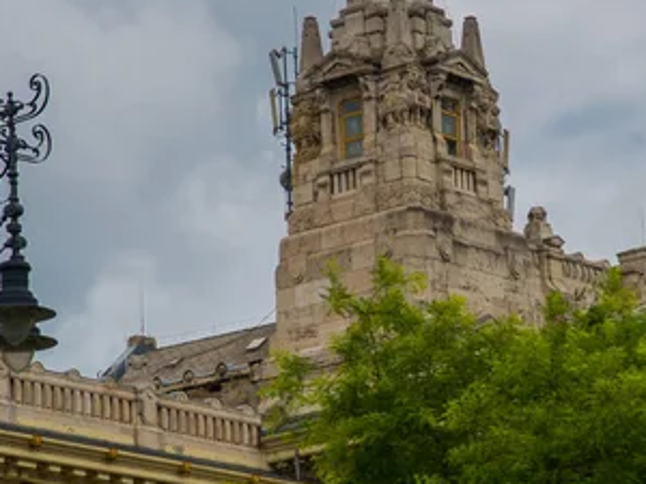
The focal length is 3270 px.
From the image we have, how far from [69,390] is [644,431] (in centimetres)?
2080

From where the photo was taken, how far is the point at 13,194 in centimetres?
3597

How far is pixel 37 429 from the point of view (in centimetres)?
6281

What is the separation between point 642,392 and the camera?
46.3 meters

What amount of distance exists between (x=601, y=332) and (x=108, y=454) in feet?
50.8

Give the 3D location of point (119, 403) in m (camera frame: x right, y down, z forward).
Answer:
(-4.08, 3.24, 65.63)

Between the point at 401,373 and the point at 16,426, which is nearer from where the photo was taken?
the point at 401,373

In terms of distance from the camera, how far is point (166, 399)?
6713 centimetres

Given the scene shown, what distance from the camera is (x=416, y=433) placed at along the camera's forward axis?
49.2m

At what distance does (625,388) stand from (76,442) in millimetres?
19394

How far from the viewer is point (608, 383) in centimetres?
4633

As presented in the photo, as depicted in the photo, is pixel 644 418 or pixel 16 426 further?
pixel 16 426

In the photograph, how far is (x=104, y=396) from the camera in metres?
65.3

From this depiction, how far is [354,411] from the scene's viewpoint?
4957 centimetres

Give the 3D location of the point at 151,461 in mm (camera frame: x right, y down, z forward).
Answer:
(-3384, 4341, 64715)

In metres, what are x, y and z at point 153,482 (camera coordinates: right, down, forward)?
(-3.34, 4.77, 64.79)

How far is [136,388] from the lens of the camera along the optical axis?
66375mm

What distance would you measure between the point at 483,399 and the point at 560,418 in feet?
4.55

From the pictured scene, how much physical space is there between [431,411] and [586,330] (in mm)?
3678

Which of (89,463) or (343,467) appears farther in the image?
(89,463)

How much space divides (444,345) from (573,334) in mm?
2013
